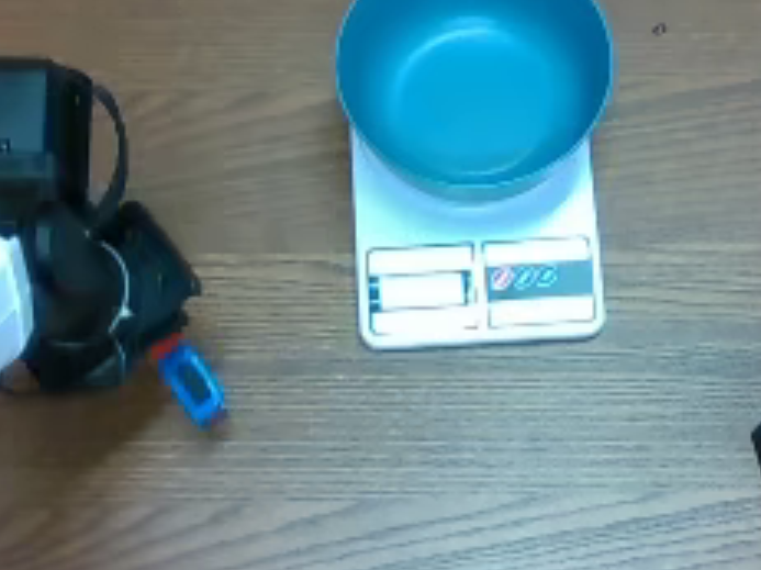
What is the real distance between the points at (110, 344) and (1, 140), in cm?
14.0
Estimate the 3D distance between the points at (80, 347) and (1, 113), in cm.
13.8
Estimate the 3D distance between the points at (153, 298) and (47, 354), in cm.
6.5
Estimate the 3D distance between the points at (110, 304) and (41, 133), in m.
0.105
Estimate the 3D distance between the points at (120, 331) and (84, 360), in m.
0.032
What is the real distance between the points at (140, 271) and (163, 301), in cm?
2.1
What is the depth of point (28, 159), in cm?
69.0
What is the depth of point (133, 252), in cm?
80.3
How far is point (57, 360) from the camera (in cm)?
80.2
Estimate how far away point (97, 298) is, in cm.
74.5
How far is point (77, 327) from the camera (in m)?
0.754
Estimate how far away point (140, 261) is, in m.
0.801
